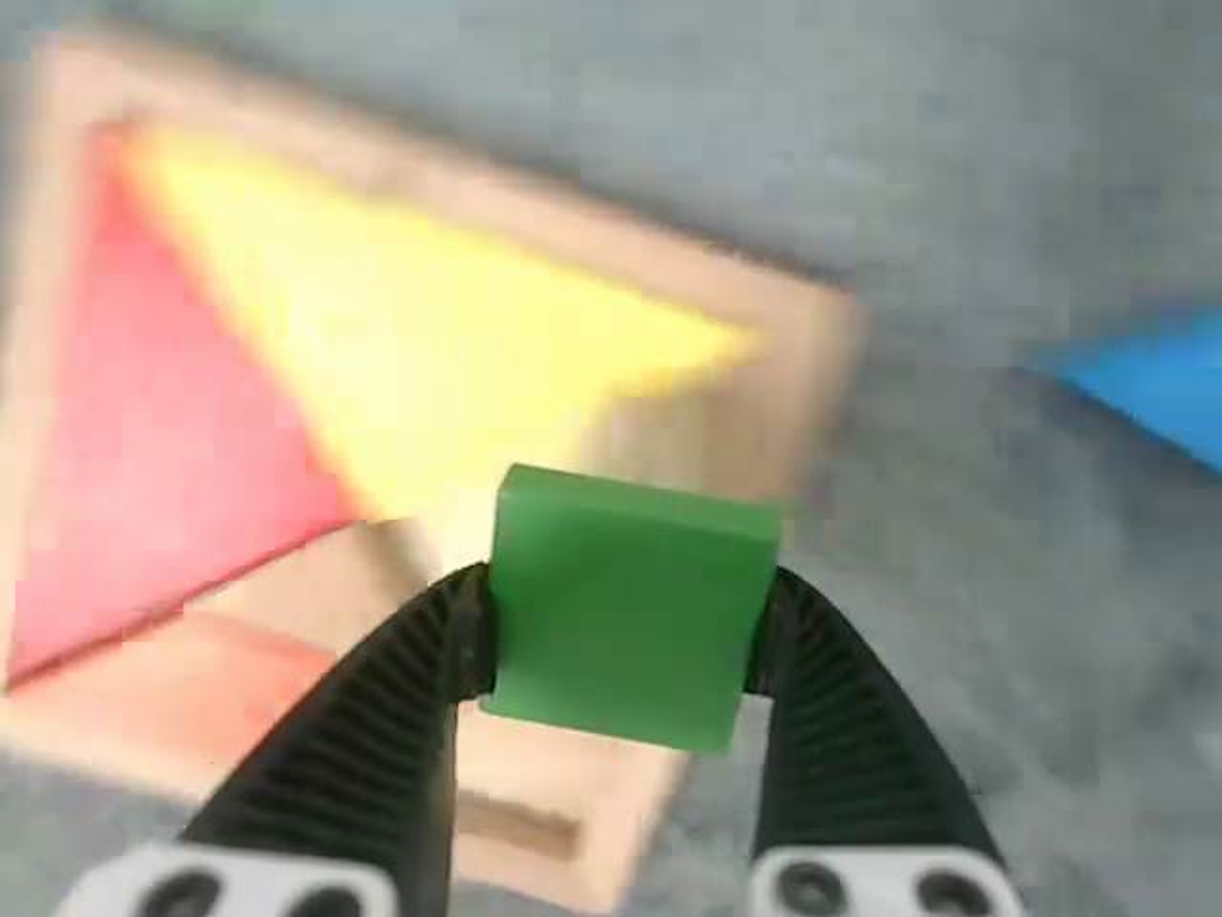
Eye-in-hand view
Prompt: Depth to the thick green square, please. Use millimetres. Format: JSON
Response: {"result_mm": 114}

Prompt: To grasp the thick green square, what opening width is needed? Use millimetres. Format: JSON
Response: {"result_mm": 36}

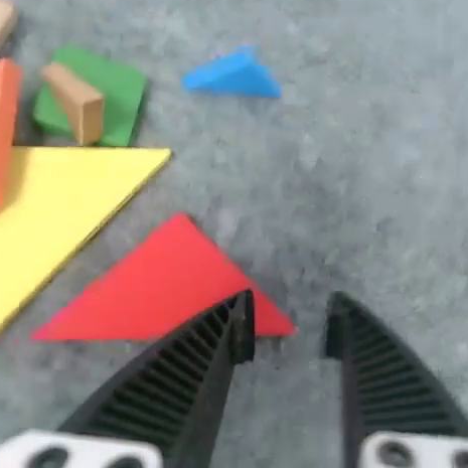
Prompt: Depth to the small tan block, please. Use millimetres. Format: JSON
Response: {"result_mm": 161}

